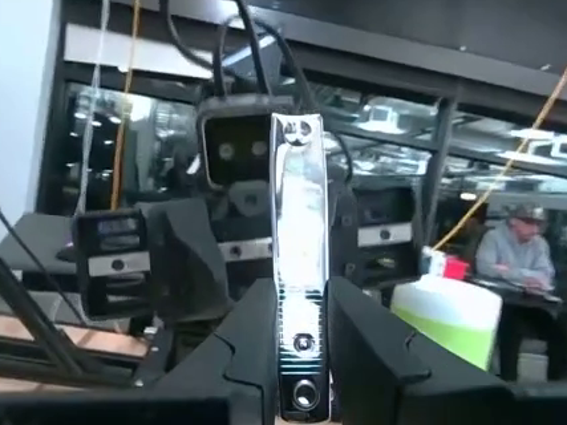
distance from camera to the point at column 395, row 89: 11 ft
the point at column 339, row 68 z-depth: 11 ft
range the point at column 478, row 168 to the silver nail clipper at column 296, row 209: 13 ft
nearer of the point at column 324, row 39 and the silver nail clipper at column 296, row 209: The silver nail clipper at column 296, row 209
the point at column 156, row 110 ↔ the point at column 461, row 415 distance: 11 ft
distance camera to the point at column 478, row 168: 12 ft
